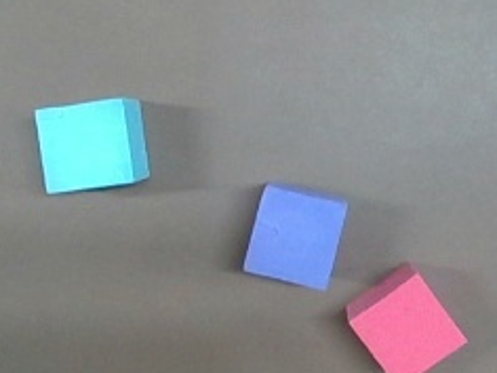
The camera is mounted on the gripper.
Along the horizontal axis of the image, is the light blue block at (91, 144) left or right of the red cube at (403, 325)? left
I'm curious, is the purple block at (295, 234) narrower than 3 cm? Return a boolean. false
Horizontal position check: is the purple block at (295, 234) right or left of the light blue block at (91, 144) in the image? right
